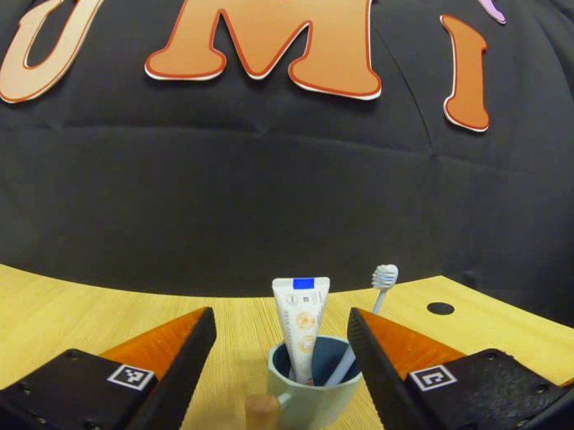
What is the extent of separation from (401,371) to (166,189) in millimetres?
431

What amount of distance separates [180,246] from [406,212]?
484 mm

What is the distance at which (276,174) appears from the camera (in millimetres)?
452

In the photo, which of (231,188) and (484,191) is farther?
(484,191)

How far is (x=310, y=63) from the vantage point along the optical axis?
1.287 ft

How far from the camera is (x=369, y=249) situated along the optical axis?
561mm

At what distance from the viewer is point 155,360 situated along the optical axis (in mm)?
84

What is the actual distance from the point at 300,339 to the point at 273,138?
0.356 meters

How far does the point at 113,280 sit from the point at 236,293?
0.257m

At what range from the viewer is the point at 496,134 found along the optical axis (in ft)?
1.840

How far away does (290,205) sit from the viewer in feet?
1.565

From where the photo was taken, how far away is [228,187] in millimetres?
437

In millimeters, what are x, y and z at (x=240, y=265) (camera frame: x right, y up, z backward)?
(-88, -110, -489)

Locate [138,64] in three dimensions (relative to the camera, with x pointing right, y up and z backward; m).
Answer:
(-0.257, 0.287, -0.326)

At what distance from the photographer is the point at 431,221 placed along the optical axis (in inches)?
23.24

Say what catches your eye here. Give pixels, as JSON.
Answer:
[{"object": "cup", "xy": [310, 397]}]

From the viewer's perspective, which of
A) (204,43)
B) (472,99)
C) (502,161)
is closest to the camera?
(204,43)

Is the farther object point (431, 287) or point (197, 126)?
point (431, 287)
